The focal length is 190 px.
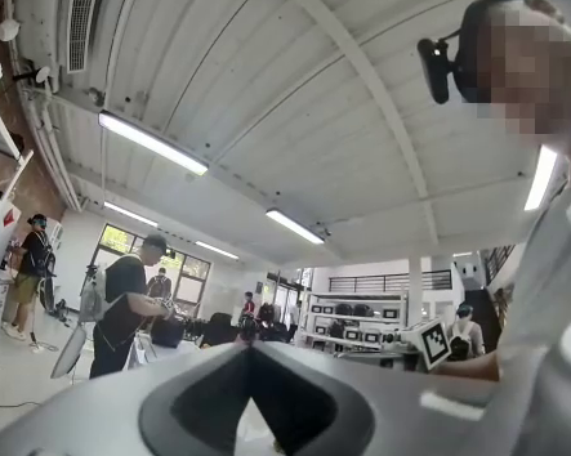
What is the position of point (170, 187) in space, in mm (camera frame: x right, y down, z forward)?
(-1903, -733, 2891)

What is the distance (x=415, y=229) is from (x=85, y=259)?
7.277 m

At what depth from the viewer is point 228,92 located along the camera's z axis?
4.970 feet

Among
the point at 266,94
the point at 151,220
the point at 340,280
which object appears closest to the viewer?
the point at 266,94

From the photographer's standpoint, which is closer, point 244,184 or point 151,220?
point 244,184

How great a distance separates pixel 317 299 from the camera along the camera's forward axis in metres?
4.166

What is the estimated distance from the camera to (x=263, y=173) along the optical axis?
248.8cm

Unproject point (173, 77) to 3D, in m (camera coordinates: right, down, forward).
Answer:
(-0.918, -1.386, 1.330)

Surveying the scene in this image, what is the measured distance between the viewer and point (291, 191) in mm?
2774

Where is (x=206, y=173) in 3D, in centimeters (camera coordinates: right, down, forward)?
(-95.5, -70.5, 225.4)

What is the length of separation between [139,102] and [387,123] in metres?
2.427

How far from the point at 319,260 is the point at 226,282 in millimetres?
2441

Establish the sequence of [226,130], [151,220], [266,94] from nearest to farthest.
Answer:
[266,94]
[226,130]
[151,220]

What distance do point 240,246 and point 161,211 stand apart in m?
1.986

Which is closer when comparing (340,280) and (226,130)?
(226,130)

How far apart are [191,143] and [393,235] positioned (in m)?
3.548

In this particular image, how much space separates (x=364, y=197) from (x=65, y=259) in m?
6.482

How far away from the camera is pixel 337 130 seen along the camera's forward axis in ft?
5.966

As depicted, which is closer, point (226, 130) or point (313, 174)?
point (226, 130)

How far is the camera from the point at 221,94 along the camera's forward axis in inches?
60.49

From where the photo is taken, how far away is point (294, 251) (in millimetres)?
4844

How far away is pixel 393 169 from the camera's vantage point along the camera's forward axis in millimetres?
2141

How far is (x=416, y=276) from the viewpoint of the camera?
3.264 metres
